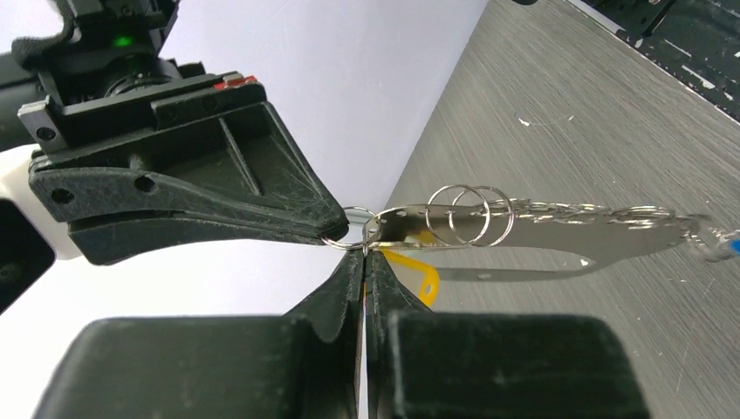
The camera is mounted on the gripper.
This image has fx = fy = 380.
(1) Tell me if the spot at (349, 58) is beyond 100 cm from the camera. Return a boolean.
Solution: False
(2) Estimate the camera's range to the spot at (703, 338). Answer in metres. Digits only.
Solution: 0.315
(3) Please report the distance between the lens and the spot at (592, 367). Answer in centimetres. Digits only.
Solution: 3.2
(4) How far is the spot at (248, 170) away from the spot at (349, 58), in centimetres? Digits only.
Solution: 68.9
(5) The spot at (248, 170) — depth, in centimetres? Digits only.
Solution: 15.7
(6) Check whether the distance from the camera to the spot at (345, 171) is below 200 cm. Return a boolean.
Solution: True
